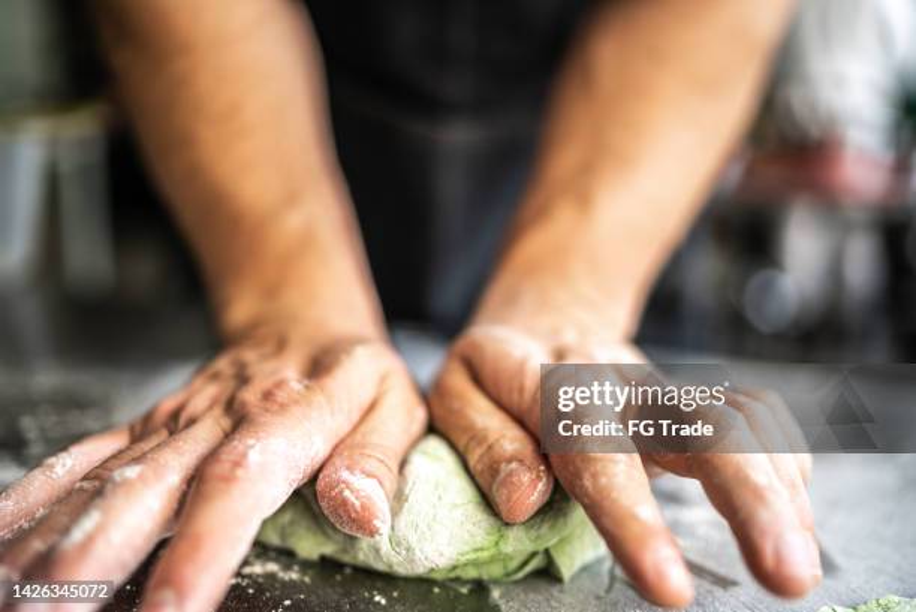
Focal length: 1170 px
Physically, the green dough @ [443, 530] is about 15.5 cm in length.
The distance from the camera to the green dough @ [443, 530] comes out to 53.1 cm.
